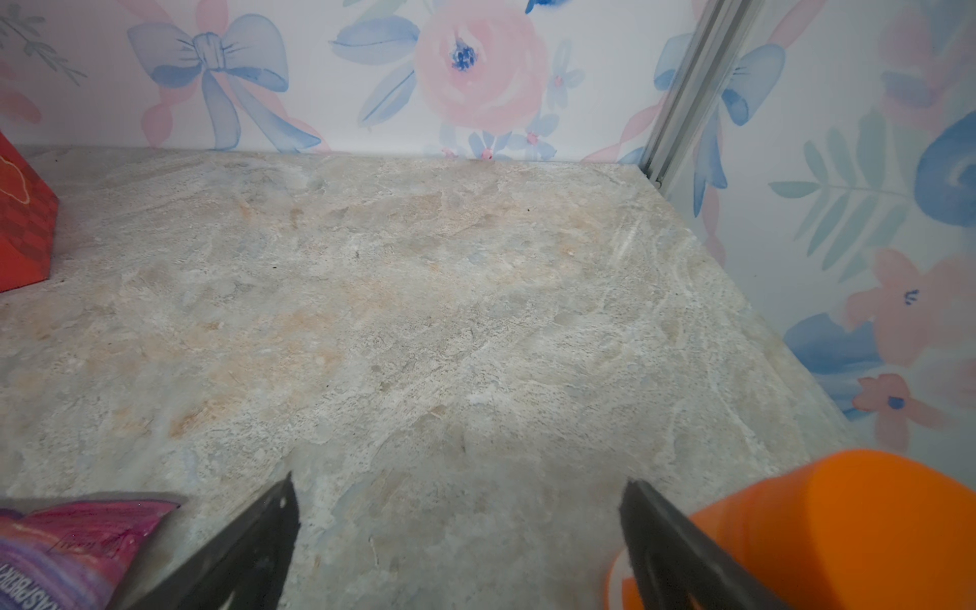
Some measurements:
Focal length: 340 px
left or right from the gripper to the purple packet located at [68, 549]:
Left.
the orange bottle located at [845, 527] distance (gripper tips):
82 millimetres.
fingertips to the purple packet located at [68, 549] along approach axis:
14 millimetres.
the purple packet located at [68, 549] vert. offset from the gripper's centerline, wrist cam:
44 millimetres down.
